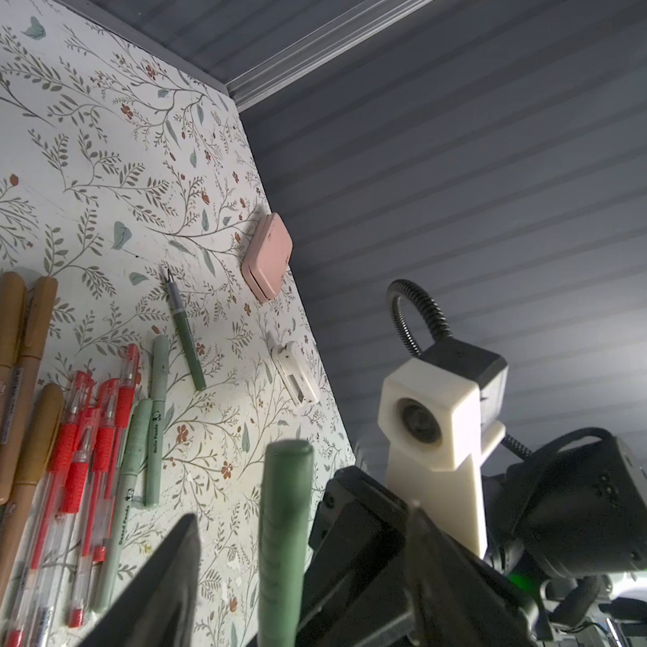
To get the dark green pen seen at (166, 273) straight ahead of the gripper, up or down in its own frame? The gripper should go down.
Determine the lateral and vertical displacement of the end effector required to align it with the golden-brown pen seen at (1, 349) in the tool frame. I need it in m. Shift 0.178 metres left and 0.022 metres down.
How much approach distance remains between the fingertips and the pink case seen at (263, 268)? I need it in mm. 434 millimetres from the fingertips.
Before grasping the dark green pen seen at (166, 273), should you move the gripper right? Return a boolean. false
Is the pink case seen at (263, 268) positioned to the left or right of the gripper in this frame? Pretty sure it's left.
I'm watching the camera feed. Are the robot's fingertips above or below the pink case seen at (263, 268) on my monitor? In the photo, the robot's fingertips are below the pink case seen at (263, 268).
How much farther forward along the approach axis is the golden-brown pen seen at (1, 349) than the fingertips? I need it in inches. Something like 4.9 inches.
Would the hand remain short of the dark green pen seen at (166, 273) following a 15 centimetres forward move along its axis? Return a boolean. true
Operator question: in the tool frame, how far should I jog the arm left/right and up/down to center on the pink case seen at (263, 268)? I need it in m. Shift 0.053 metres left and 0.081 metres down.
